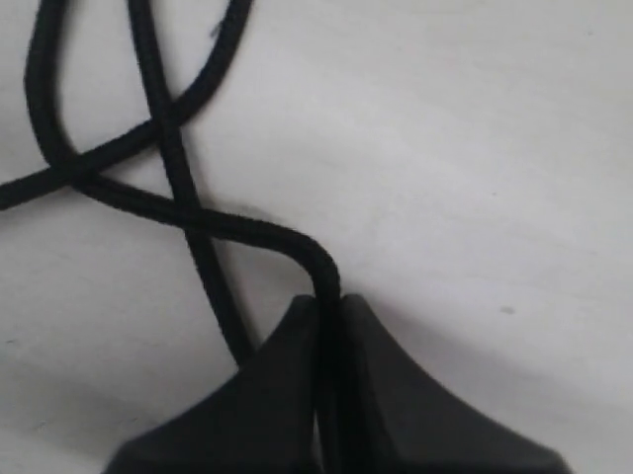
Camera-to-surface at x=418, y=160 range?
0.154 m.

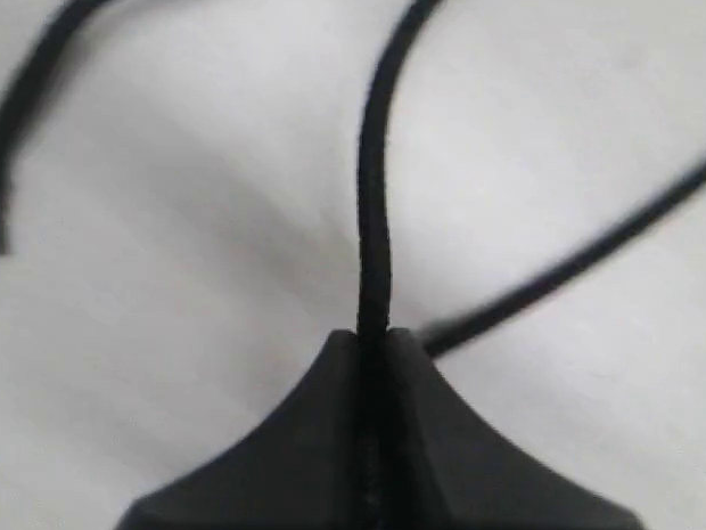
Camera-to-surface at x=664, y=165 range?
0.174 m.

